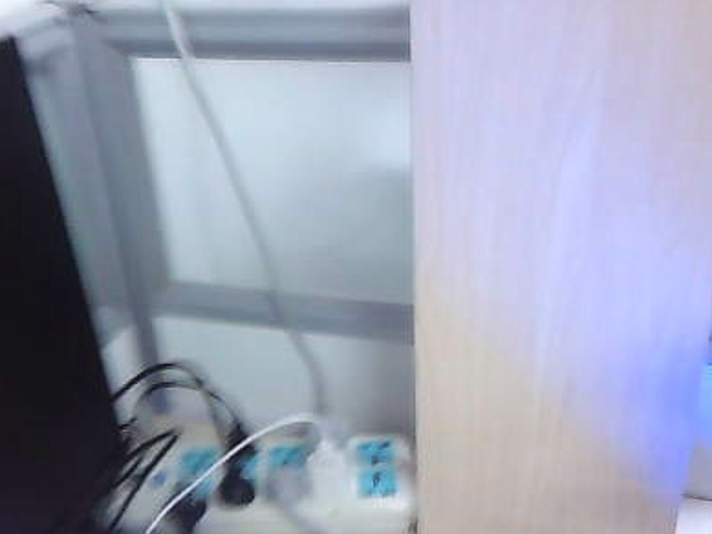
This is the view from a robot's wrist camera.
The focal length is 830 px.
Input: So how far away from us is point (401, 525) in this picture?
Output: The depth is 74.1 cm.
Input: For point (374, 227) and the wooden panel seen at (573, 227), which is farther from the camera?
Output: That would be point (374, 227).
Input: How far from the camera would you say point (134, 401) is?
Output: It's 82.0 cm away.
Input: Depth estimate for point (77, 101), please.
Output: Estimated at 72.5 cm.
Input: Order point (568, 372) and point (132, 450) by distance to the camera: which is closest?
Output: Point (568, 372) is nearer the lens.
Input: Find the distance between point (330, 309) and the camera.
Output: That's 79.5 cm.
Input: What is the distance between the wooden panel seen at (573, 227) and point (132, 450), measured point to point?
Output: Close to 47.0 cm.
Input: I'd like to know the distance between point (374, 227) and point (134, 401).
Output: Just about 29.9 cm.
